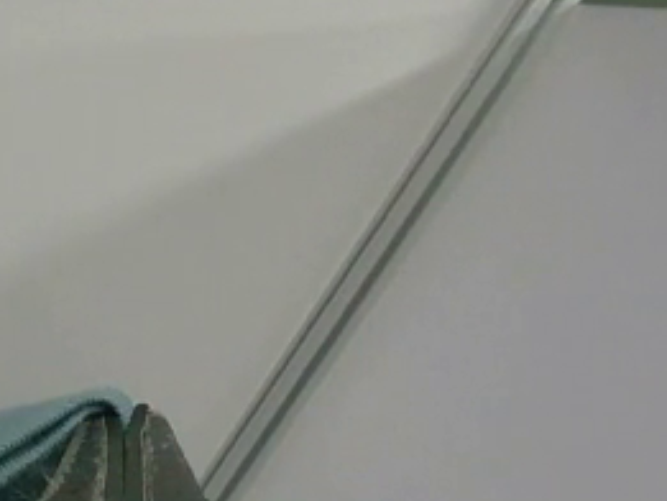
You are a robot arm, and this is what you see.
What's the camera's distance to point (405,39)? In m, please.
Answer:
0.808 m
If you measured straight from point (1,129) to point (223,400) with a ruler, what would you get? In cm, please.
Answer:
29.4 cm
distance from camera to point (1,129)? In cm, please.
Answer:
73.1 cm
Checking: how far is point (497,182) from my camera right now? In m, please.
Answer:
0.753 m
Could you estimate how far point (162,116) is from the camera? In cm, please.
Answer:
76.7 cm
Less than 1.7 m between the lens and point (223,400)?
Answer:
yes
